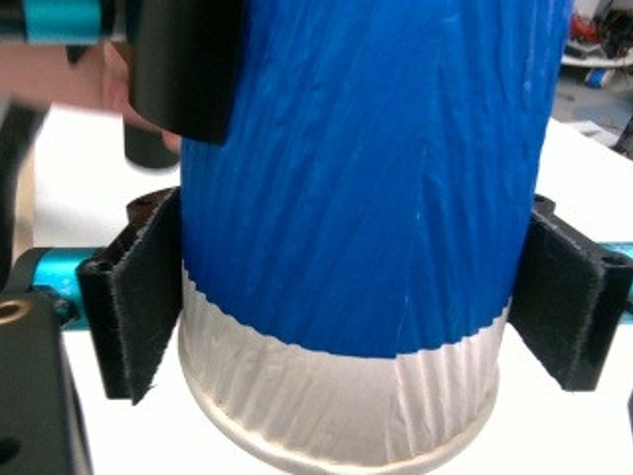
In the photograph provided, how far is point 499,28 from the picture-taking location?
0.221 ft

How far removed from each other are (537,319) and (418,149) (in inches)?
2.08

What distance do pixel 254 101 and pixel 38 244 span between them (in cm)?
27.4

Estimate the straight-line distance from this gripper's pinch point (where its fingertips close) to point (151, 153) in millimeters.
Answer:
95

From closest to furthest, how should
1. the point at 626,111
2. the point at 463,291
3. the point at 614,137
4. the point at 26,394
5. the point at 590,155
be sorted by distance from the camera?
1. the point at 26,394
2. the point at 463,291
3. the point at 590,155
4. the point at 614,137
5. the point at 626,111

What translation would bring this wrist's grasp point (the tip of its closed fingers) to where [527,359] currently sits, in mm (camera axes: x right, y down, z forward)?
(115, 63, 135)

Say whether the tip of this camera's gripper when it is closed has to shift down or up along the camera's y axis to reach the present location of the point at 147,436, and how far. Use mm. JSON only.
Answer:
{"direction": "down", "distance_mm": 85}

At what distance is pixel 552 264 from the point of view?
85 mm

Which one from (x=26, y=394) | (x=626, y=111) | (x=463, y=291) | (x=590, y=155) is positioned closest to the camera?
(x=26, y=394)

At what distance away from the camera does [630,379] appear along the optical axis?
24.3cm

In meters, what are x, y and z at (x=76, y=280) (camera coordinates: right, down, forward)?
(-0.044, 0.008, 0.077)

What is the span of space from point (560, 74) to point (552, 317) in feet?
10.454

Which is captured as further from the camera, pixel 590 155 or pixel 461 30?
pixel 590 155

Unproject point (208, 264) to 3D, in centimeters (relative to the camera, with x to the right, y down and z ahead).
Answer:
(-1.9, 0.5, 7.5)

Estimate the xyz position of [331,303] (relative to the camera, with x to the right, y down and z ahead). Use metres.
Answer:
(0.002, 0.010, 0.067)

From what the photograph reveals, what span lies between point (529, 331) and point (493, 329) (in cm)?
1.9

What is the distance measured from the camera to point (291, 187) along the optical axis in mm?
63

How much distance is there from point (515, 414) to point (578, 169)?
0.974ft

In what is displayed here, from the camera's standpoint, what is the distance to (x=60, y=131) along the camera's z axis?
398mm

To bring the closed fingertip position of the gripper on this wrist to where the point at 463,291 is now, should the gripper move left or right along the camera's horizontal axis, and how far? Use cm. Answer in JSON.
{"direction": "right", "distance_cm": 1.9}

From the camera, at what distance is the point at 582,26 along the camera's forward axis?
8.616ft

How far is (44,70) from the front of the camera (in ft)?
0.512

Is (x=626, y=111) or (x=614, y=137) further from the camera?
(x=626, y=111)

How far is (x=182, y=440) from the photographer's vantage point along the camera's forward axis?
0.195m

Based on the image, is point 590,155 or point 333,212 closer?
point 333,212

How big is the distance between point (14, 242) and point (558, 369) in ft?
1.063

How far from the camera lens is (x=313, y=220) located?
64 mm
